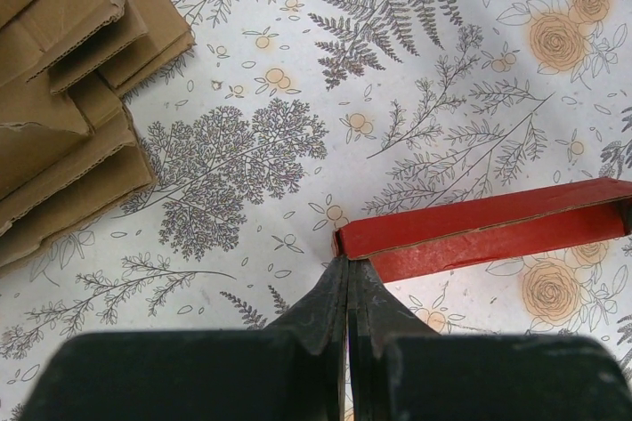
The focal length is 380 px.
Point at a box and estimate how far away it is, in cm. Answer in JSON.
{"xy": [425, 240], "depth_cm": 13.9}
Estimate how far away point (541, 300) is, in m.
0.242
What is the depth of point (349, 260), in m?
0.135
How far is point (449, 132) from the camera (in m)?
0.250
